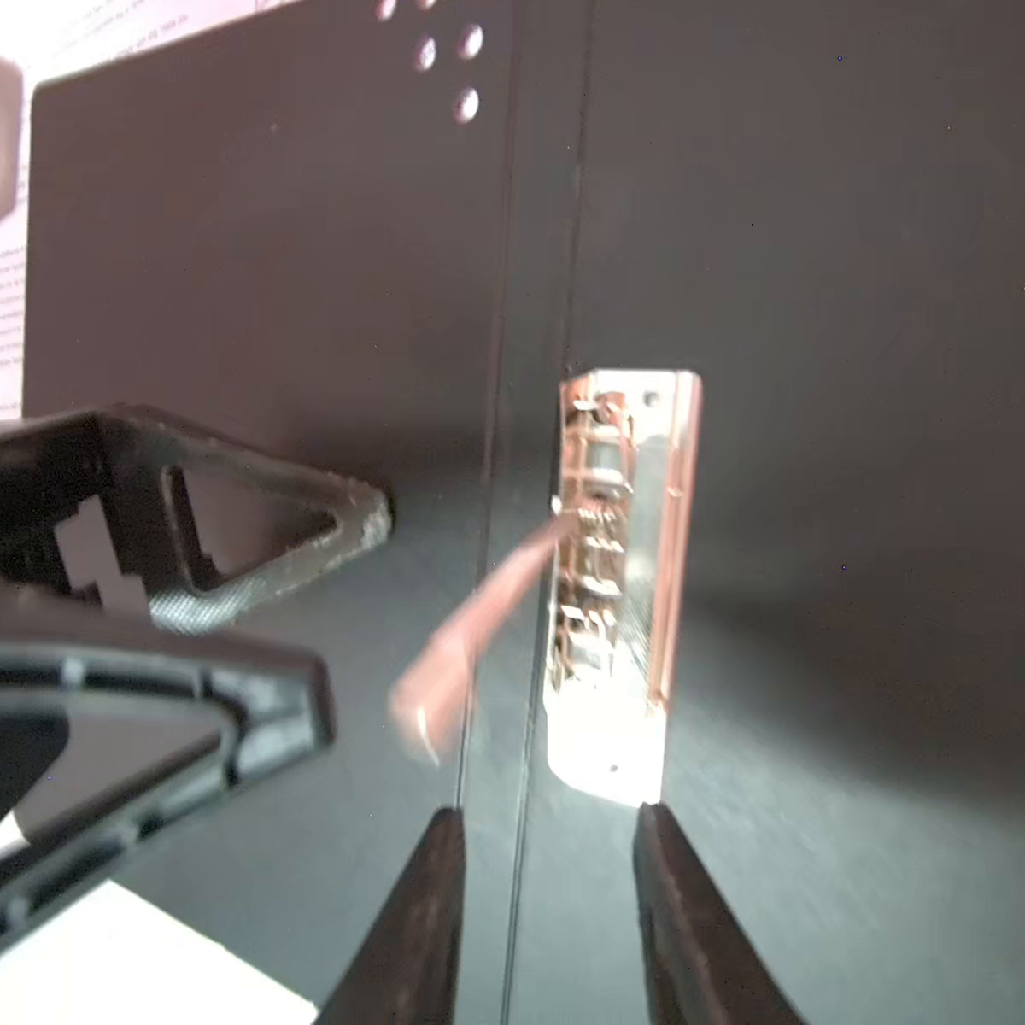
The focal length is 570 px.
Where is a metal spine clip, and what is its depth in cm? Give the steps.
Location: (619, 577)
Endpoints: (599, 799), (633, 369)
Span in pixels = √((633 - 599)² + (799 - 369)²) = 431 px
Real span ≈ 10.5 cm
Depth = focal length · real span / span in pixels = 570 · 10.5 / 431 = 13.9 cm
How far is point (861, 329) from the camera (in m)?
0.122
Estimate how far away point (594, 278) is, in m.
0.146
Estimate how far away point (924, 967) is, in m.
0.123
